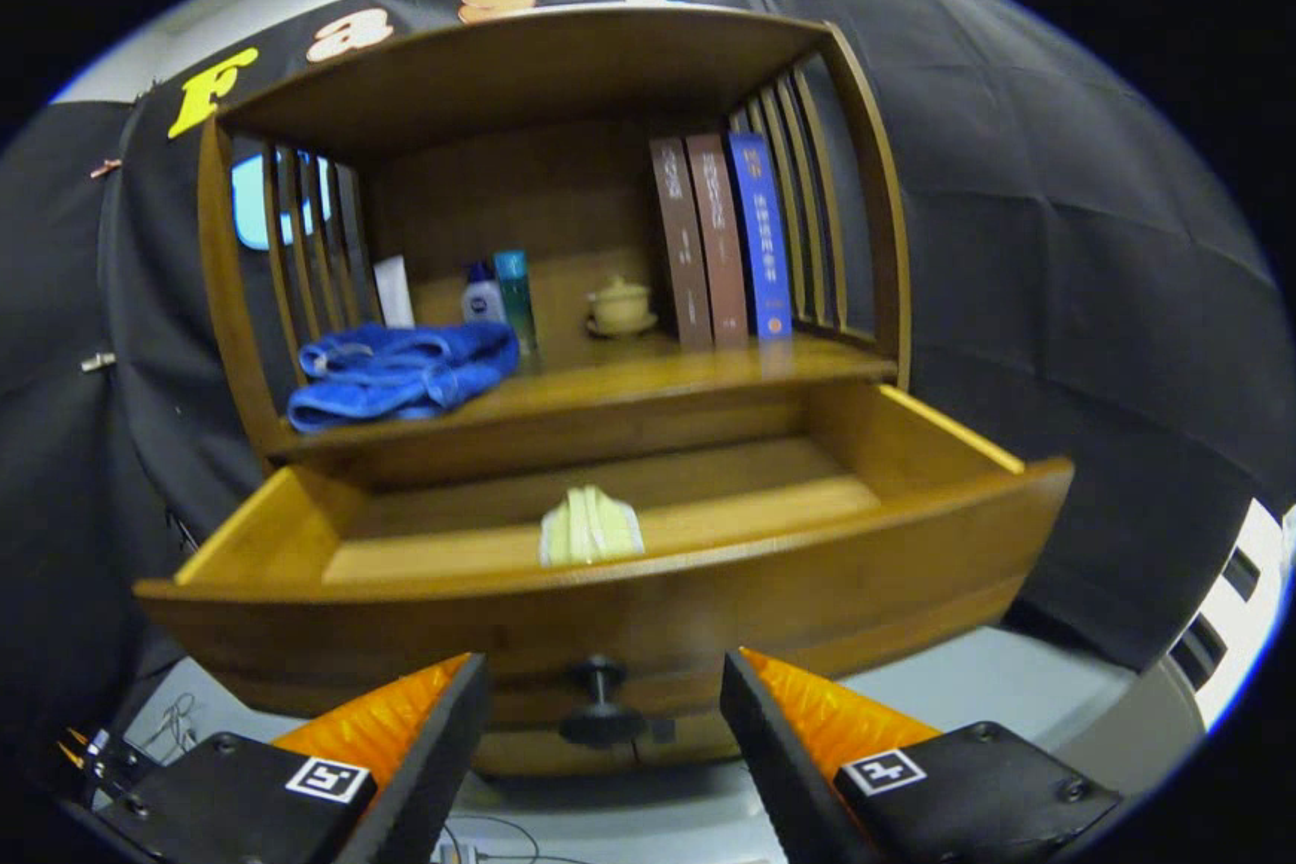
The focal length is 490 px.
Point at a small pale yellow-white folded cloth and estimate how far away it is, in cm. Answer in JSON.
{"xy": [588, 525], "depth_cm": 34.9}
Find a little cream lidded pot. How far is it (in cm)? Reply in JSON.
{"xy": [622, 307], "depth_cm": 54.6}
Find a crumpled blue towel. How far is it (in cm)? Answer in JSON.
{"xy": [403, 368], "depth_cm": 38.2}
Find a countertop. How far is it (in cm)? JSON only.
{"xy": [671, 381], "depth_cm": 35.9}
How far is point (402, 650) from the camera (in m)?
0.166
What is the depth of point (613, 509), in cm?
37.6
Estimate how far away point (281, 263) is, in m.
0.365
